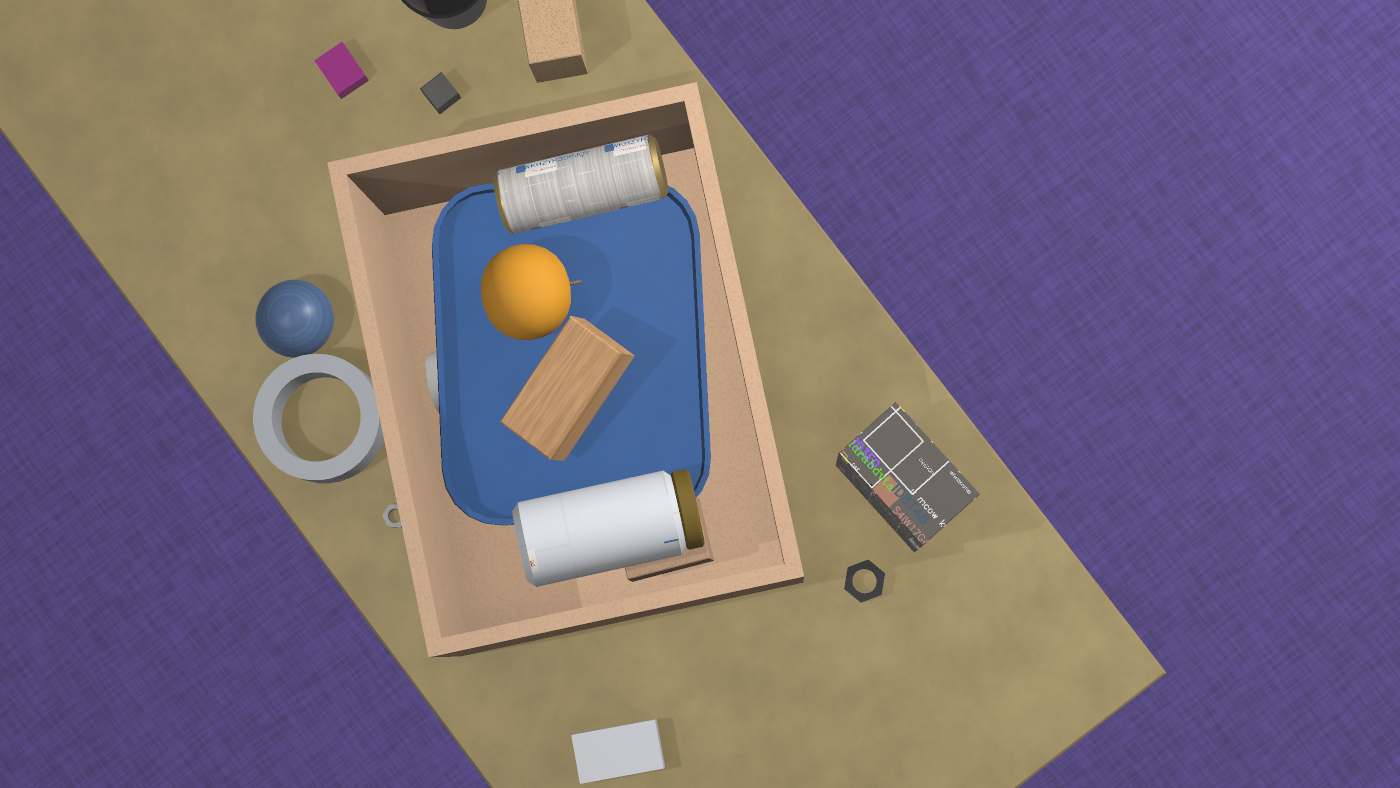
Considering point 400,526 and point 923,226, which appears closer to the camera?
point 400,526

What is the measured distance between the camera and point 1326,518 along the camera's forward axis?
3167 millimetres

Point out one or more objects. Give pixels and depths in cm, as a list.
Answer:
- jar (607,527): 228.0 cm
- tray (614,295): 238.3 cm

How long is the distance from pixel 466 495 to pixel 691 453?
7.41 inches

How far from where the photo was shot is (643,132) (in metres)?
2.383

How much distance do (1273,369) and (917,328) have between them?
39.4 centimetres

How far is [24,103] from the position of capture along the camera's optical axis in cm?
252.9

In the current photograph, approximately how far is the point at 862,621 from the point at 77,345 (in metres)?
1.158

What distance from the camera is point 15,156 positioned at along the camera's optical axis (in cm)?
325.0

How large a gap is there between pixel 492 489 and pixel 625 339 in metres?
0.165

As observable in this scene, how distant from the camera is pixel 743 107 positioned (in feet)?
10.591

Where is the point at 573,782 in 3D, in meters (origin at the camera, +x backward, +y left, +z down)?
(-2.462, 0.108, 0.331)

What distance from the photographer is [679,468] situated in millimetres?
2381

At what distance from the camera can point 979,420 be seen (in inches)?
125.55

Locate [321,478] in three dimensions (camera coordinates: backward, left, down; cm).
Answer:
(-244.4, 32.0, 7.1)

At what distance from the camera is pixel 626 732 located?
95.91 inches

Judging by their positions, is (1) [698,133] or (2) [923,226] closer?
(1) [698,133]

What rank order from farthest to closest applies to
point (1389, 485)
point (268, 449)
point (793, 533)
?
point (1389, 485)
point (268, 449)
point (793, 533)
